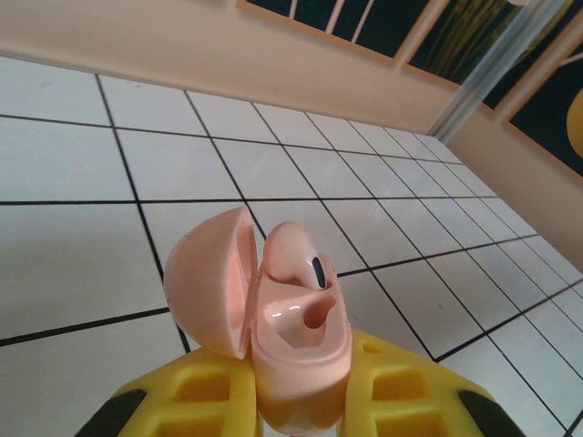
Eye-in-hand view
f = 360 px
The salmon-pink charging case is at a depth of 6 centimeters.
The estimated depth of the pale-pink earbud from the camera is 9 centimeters.
